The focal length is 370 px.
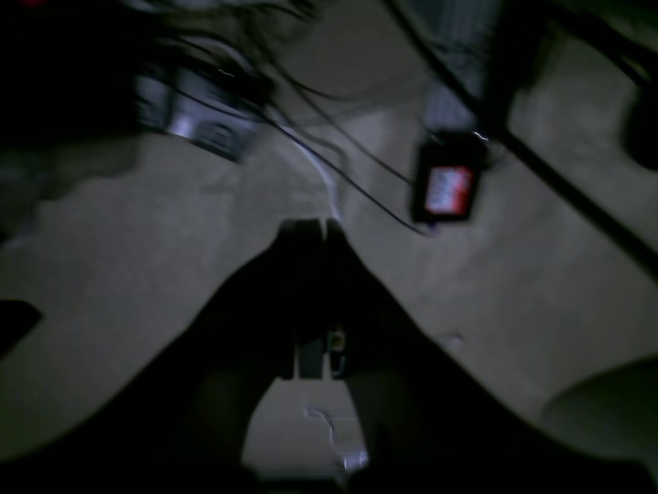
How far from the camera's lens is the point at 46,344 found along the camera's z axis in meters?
0.802

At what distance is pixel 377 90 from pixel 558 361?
66.4cm

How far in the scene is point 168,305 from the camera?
729 mm

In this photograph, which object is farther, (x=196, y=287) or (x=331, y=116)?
(x=196, y=287)

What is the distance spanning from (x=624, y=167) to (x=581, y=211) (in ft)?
0.262

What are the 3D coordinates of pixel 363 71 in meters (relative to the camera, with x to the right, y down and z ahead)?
(0.042, -0.220, 0.470)

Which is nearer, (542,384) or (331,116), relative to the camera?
(331,116)

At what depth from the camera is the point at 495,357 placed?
30.69 inches

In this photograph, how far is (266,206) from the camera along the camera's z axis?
1.937ft

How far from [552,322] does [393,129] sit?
486 millimetres

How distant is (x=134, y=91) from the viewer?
0.494 m

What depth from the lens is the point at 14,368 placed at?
812mm

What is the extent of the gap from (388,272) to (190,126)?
39.4 cm

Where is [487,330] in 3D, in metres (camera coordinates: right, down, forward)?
(0.303, 0.160, 0.732)

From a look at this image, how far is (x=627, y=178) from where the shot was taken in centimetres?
55.3

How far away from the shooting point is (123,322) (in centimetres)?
75.8

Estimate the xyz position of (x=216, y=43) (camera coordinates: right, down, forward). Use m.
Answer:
(-0.141, -0.254, 0.459)

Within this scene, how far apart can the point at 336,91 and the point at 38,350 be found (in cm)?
86.8

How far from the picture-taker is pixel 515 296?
67.5cm

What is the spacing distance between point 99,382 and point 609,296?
3.554 ft
